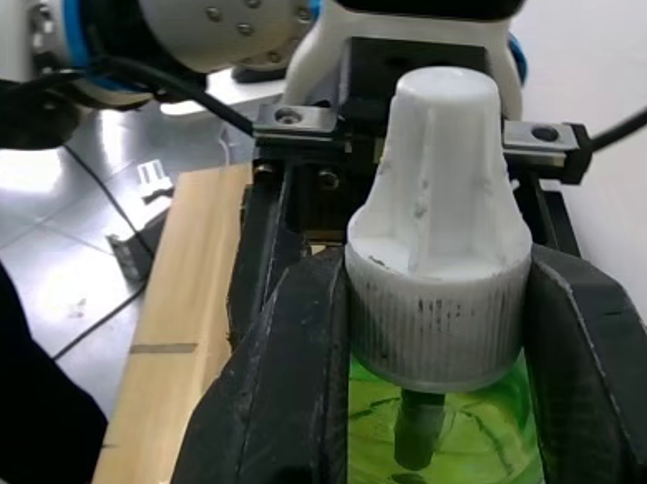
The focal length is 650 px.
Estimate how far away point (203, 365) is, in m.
0.416
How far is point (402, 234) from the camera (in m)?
0.088
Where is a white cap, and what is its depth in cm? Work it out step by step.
Location: (438, 247)
Endpoints: (423, 389), (458, 68)
Size in the image = sqrt((458 - 423)^2 + (389 - 68)^2) = 323 px
Real size: about 4.6 cm
Distance = focal length * real size / size in the image = 650 * 4.6 / 323 = 9.3 cm
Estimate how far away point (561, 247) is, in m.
0.138
